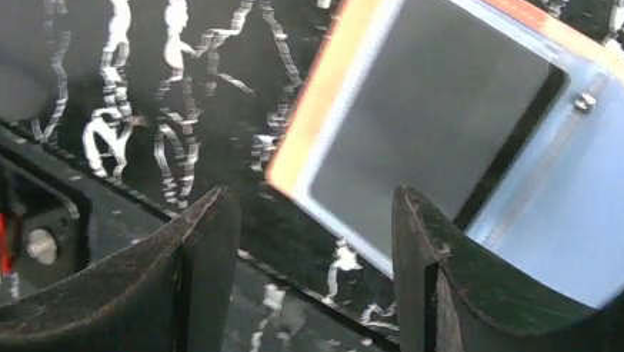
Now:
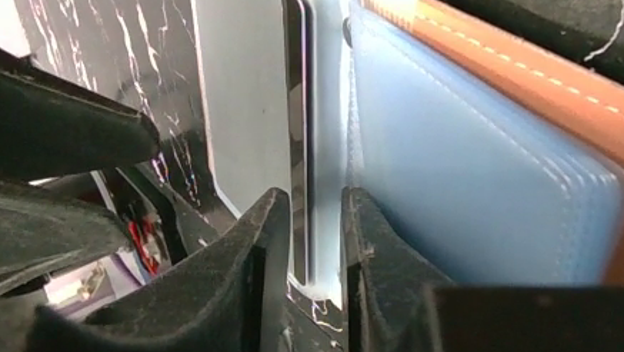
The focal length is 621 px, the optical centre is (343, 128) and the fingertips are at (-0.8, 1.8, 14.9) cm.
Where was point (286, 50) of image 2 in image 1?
[530, 102]
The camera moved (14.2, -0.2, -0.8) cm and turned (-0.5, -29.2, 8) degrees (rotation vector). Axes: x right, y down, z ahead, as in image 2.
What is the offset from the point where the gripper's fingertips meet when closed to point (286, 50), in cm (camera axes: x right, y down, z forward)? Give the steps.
Match in image 1: (530, 102)
Lens distortion: small
With the camera's turn undone = (530, 102) rotated by (0.5, 29.2, -8) degrees = (975, 22)
Disparity in x = 975 - 286 = 689 px
Pixels from centre = 975 - 343 = 632 px
Depth = (focal length * move right - pixels from centre * move ahead) / disparity = (621 * 14.2 - 632 * (-0.8)) / 689 = (8818.2 - (-505.6)) / 689 = 9323.8 / 689 = 13.5 cm
Right of the camera = (x - centre x) * depth / focal length = (286 - 343) * 13.5 / 621 = -1.2 cm
Down from the camera = (y - centre y) * depth / focal length = (50 - 128) * 13.5 / 621 = -1.7 cm
Offset = (right, down, depth) - fingertips = (-1.2, -1.7, 13.5) - (-0.8, 1.8, 14.9) = (-0.4, -3.5, -1.4) cm
Would the fingertips close on that exact spot? no
